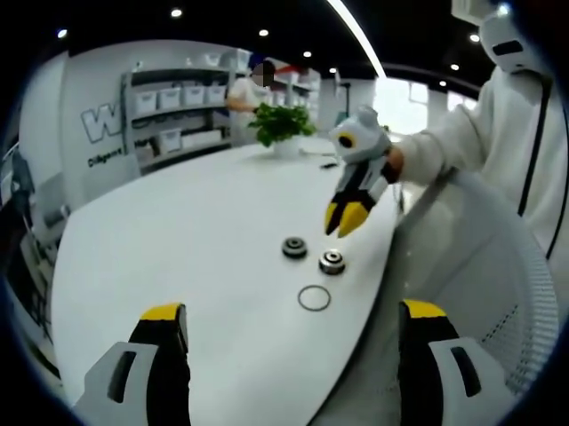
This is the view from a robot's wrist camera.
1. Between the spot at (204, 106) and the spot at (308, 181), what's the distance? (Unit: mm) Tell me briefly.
I'd say 2104 mm.
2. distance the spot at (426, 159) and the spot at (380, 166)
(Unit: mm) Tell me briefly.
It comes to 124 mm.
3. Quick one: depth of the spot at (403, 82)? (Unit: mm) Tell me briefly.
It's 3475 mm away.
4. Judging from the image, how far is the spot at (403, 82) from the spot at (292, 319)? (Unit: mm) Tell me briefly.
About 5913 mm, straight-line.
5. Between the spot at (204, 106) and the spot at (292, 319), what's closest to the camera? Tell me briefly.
Looks like the spot at (292, 319).
